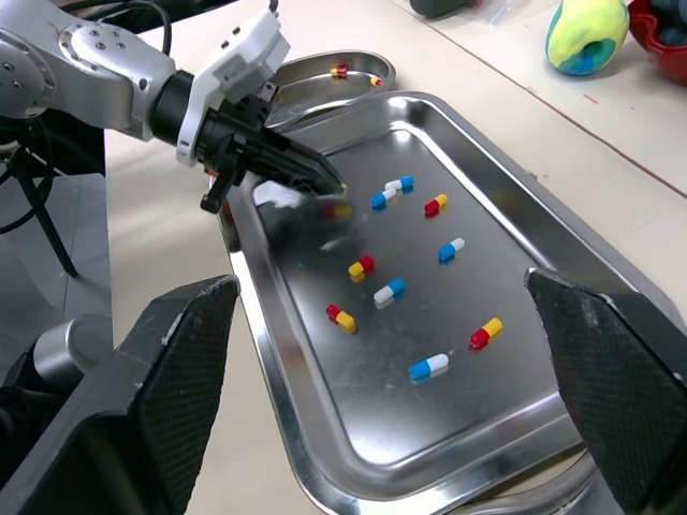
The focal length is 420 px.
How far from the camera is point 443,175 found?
0.333 meters

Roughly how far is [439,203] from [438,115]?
0.306ft

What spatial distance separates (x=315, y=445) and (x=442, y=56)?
0.415 meters

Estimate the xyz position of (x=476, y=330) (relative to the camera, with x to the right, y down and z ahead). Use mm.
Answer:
(77, 42, 244)

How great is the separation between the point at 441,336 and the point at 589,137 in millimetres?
216

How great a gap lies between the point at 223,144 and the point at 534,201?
0.681ft

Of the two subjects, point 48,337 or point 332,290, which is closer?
point 332,290

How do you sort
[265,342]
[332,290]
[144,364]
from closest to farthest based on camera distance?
[144,364] < [265,342] < [332,290]

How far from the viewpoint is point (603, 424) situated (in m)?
0.074

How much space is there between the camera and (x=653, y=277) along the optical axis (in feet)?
0.794

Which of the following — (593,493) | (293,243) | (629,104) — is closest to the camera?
(593,493)

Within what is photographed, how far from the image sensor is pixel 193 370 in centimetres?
7.4

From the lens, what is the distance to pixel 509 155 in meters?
0.329

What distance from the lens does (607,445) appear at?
73mm

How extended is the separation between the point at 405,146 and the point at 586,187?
0.146 m

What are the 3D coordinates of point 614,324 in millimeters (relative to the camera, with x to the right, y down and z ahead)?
(46, 11, 70)

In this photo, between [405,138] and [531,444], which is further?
[405,138]

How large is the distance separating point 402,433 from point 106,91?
27.2 centimetres

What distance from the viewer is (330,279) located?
28.5cm

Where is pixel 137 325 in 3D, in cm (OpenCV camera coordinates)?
(-3.5, 1.1, 7.1)

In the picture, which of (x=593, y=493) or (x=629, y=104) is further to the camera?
(x=629, y=104)

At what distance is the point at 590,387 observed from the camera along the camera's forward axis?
0.077m

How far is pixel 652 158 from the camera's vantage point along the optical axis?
0.305 metres
